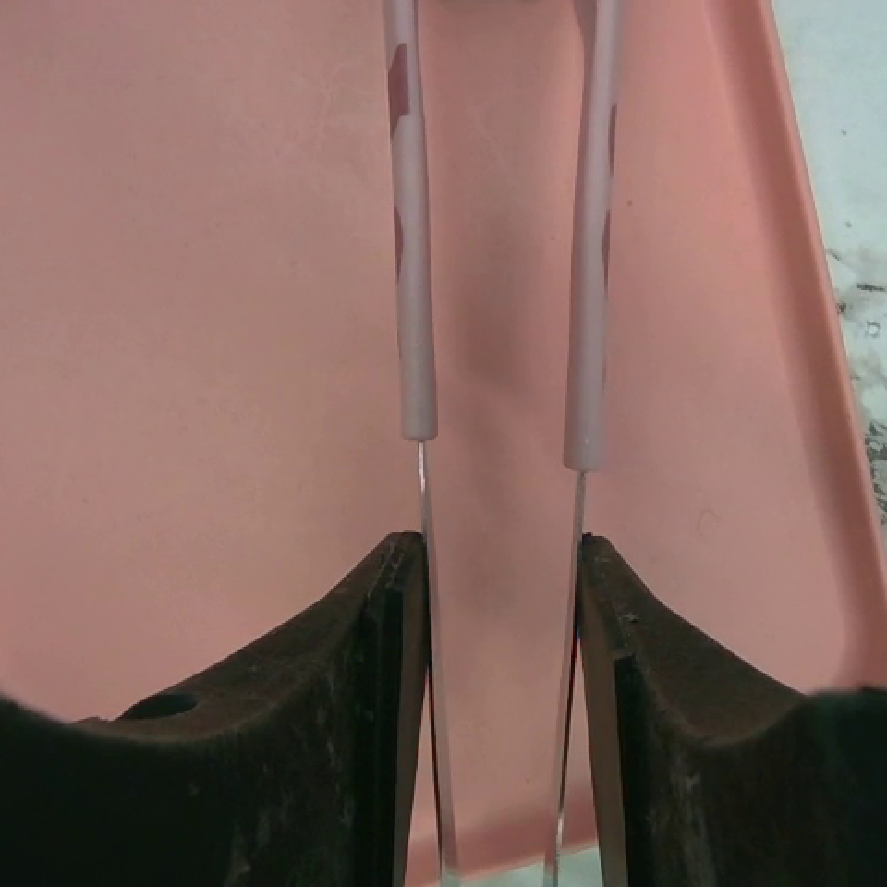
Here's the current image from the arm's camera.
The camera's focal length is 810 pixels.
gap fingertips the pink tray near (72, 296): 0.113 m
